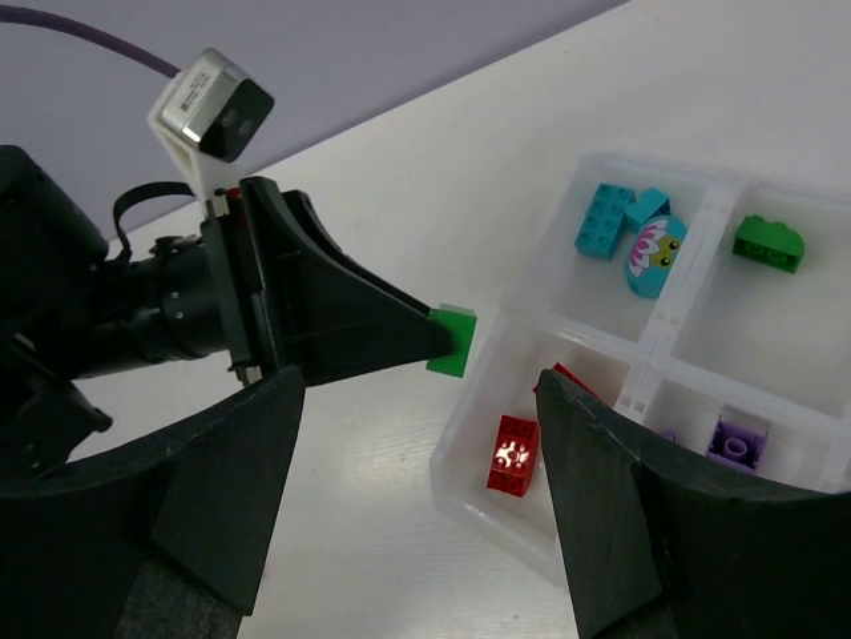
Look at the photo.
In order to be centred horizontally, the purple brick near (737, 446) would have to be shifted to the left.
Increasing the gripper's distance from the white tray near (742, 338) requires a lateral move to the left.
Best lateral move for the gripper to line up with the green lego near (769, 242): right.
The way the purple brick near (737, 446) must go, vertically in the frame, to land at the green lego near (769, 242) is up.
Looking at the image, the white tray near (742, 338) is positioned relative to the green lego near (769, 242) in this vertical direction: down.
